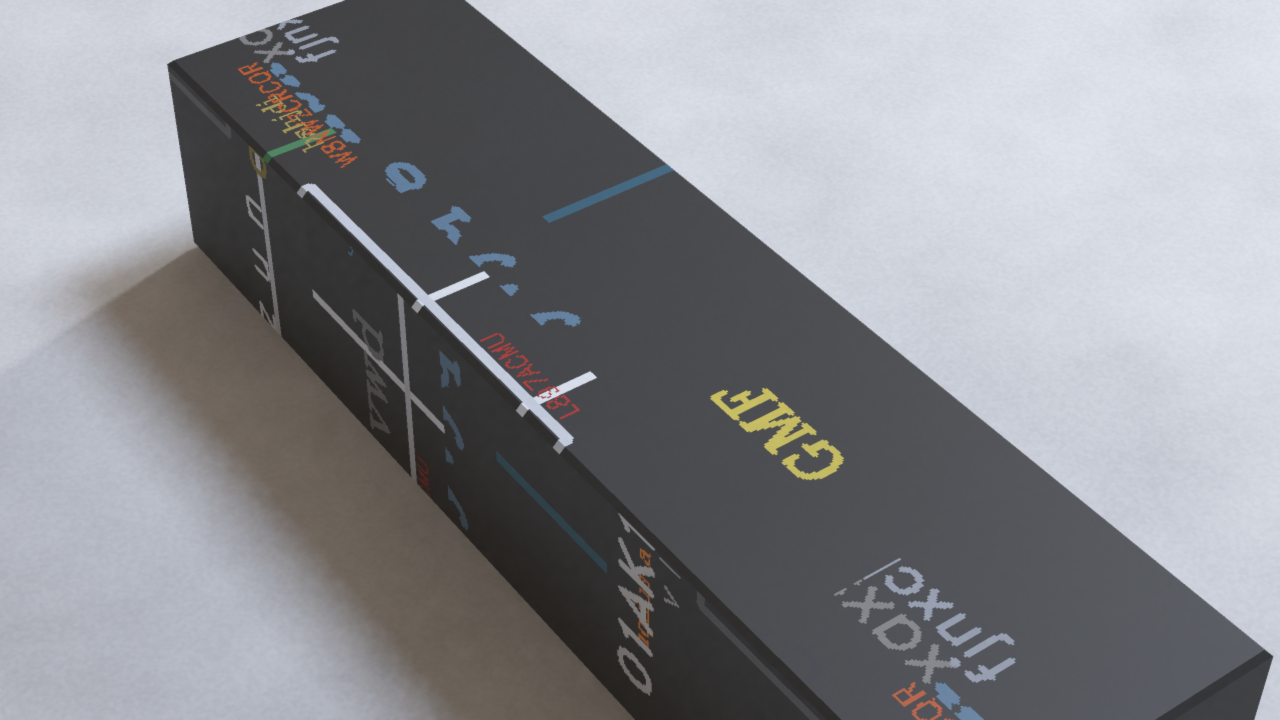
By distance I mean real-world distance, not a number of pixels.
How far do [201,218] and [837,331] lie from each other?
11.0cm

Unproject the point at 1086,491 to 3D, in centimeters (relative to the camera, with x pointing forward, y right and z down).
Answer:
(30.6, 6.2, 1.8)

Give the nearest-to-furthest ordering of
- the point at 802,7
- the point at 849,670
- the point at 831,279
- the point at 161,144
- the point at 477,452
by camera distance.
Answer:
1. the point at 849,670
2. the point at 477,452
3. the point at 831,279
4. the point at 161,144
5. the point at 802,7

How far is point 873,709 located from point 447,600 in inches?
2.99

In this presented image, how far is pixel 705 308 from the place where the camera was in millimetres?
281

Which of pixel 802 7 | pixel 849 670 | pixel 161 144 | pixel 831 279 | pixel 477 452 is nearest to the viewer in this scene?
pixel 849 670

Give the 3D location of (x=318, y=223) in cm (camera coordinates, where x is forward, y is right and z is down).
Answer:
(29.7, -4.3, -1.8)

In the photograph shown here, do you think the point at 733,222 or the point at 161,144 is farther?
the point at 161,144

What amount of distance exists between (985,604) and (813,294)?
0.056m

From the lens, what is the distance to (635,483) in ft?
0.842

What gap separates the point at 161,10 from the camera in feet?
1.299

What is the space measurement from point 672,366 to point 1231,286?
111 millimetres

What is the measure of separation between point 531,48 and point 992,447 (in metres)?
0.154

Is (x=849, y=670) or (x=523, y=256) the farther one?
(x=523, y=256)

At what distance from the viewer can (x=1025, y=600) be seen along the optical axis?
0.799 ft

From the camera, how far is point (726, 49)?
38.9cm

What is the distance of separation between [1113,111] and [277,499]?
0.161 metres

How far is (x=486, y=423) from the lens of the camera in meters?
0.276

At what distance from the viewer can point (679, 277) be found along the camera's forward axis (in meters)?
0.285

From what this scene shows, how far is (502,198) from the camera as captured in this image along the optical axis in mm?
298

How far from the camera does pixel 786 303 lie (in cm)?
28.2

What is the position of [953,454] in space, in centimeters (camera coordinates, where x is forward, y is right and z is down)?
(26.1, 3.7, 1.1)
